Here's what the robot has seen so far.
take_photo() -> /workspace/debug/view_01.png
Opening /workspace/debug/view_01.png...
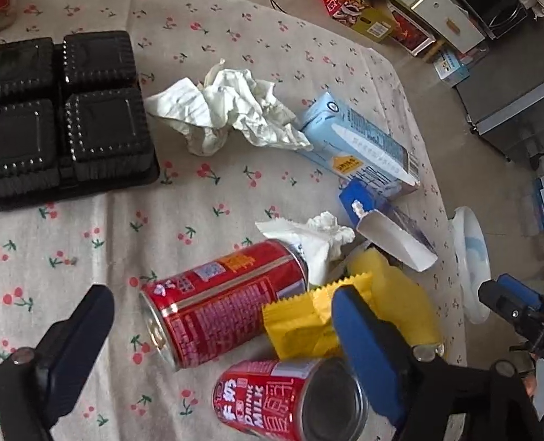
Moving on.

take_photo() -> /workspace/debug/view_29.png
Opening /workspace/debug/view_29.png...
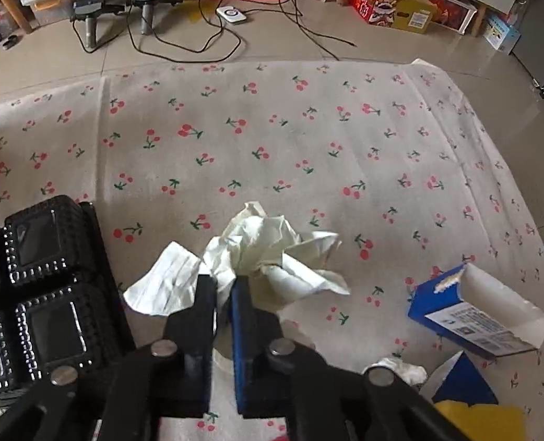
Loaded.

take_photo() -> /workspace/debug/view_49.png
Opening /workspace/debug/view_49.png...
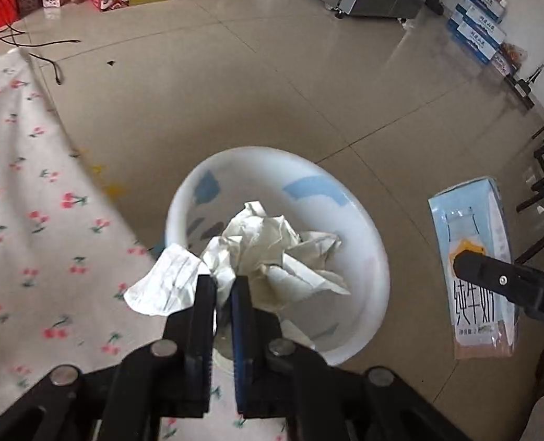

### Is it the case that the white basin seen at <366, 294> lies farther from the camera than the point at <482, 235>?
yep

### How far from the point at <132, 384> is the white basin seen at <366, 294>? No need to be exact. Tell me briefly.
Estimated: 0.24 m.

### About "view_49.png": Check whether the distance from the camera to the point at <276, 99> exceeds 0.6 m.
yep

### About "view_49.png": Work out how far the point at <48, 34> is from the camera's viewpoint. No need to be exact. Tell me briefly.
About 0.65 m.

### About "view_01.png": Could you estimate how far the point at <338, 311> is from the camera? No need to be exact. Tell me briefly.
Looks like 0.11 m.

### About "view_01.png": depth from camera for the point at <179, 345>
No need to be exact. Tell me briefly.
Looks like 0.14 m.

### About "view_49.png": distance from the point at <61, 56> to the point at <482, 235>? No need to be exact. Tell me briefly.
roughly 0.93 m

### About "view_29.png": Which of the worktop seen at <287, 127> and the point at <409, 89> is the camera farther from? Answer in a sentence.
My answer is the point at <409, 89>.

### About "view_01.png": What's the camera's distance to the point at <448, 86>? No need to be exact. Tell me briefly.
Roughly 1.50 m from the viewpoint.

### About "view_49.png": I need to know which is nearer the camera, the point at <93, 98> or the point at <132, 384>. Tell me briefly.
Closer: the point at <132, 384>

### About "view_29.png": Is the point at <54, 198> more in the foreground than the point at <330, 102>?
yep

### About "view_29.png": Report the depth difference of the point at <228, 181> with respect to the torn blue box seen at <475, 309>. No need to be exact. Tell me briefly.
Around 0.07 m, I think.

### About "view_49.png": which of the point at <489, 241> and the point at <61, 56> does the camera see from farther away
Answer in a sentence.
That would be the point at <61, 56>.

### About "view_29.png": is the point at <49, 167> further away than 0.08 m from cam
yep

